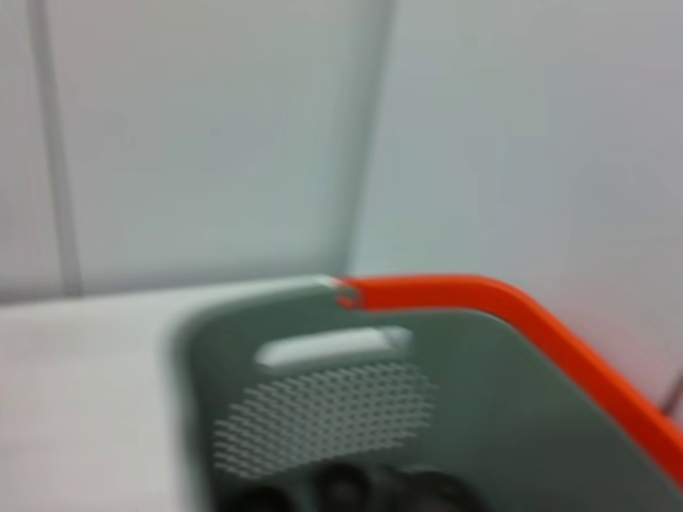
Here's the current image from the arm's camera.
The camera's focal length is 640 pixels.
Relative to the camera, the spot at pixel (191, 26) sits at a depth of 56.1 centimetres.
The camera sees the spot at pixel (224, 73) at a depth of 59.5 centimetres.
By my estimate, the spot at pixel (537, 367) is 45.9 centimetres from the camera.
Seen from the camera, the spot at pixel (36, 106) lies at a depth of 55.5 centimetres.
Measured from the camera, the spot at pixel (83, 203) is 62.2 centimetres away.
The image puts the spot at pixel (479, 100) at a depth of 55.8 centimetres.
